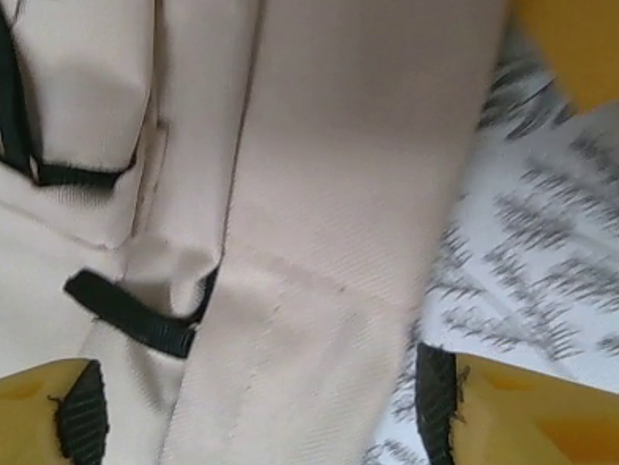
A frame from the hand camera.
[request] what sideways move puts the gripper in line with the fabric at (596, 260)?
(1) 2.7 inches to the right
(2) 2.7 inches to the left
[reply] (1) 2.7 inches to the right
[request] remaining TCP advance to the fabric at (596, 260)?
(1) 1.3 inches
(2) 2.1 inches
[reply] (1) 1.3 inches
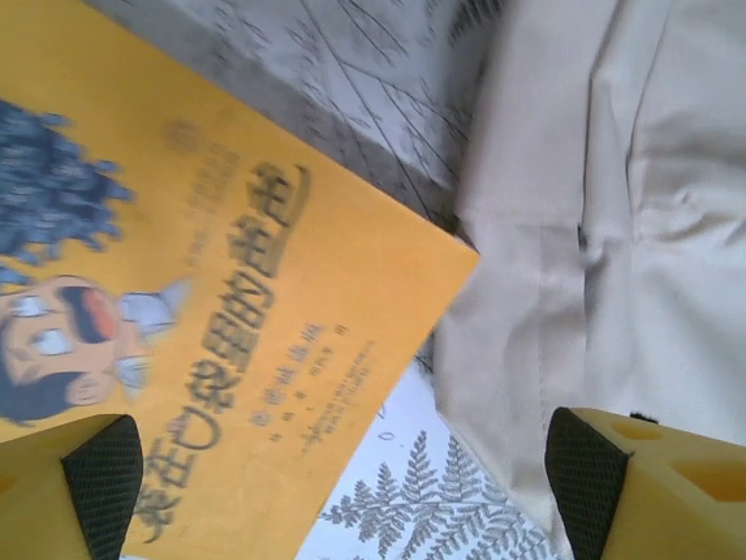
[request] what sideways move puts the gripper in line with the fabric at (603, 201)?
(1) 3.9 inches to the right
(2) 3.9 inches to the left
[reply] (1) 3.9 inches to the right
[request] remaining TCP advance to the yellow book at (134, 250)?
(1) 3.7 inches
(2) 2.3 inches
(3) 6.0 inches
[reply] (2) 2.3 inches
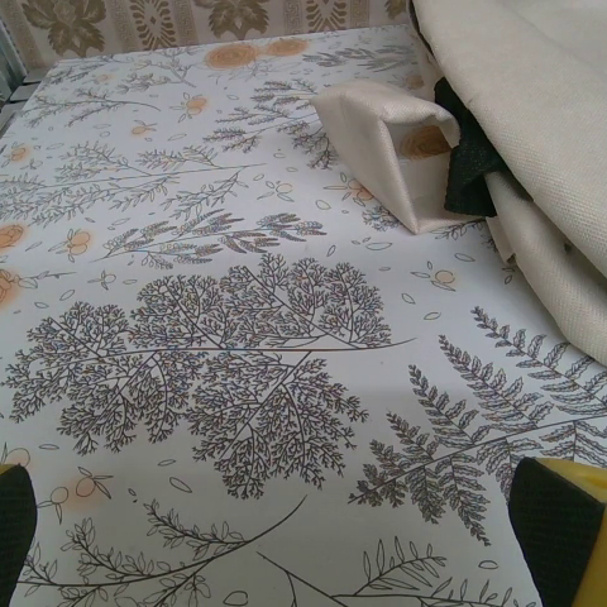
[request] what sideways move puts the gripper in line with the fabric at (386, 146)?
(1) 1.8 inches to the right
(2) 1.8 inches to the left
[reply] (1) 1.8 inches to the right
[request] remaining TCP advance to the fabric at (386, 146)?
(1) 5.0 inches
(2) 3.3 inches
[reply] (1) 5.0 inches
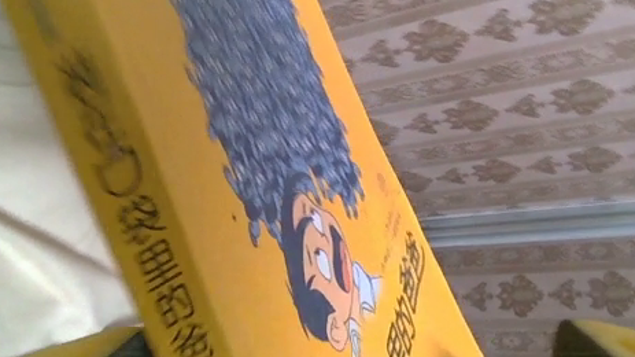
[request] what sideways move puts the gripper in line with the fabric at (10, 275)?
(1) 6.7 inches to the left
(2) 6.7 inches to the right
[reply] (1) 6.7 inches to the left
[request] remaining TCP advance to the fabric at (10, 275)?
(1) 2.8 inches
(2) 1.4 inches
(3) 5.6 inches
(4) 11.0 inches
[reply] (3) 5.6 inches
